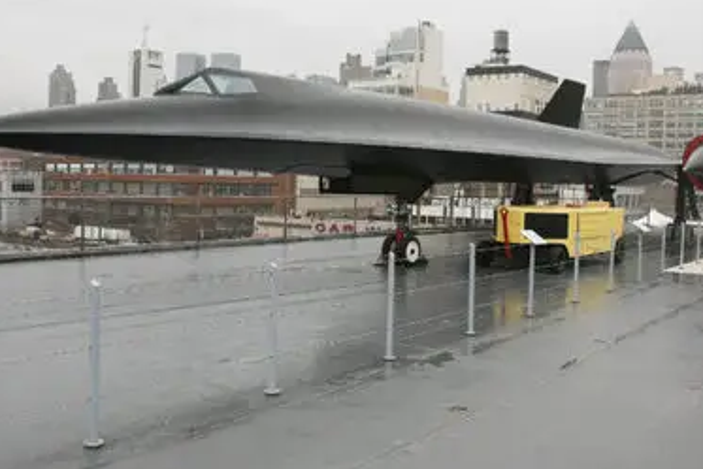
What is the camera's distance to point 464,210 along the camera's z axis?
42.3 meters

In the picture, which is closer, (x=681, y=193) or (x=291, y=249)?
(x=291, y=249)

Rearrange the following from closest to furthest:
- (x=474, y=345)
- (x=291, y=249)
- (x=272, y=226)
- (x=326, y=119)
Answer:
(x=474, y=345) < (x=326, y=119) < (x=291, y=249) < (x=272, y=226)

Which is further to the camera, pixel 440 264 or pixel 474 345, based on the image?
pixel 440 264

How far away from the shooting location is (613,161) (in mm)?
16619

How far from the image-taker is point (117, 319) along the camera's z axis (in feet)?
26.0

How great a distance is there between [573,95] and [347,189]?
32.6 ft

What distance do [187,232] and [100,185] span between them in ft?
84.2

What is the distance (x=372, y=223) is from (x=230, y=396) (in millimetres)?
35352

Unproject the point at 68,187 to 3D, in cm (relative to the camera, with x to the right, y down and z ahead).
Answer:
(-1533, -260, 4053)

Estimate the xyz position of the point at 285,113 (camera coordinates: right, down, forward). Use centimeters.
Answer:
(-91, -168, 1012)

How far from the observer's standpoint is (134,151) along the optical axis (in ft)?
29.3

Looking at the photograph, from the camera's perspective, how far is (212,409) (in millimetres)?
4932

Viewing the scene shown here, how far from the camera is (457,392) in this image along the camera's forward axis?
5.36 m

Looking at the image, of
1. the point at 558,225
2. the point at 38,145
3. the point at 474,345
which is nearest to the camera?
the point at 474,345

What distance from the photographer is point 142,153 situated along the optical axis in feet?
29.5

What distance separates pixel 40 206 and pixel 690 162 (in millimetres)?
14108

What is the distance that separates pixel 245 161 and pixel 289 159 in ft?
2.05

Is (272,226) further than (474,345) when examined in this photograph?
Yes

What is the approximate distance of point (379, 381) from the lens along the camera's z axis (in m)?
5.67

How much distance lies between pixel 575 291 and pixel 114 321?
18.8ft

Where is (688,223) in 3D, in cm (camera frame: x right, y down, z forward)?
(1309, -43, 2764)

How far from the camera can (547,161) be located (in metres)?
14.2
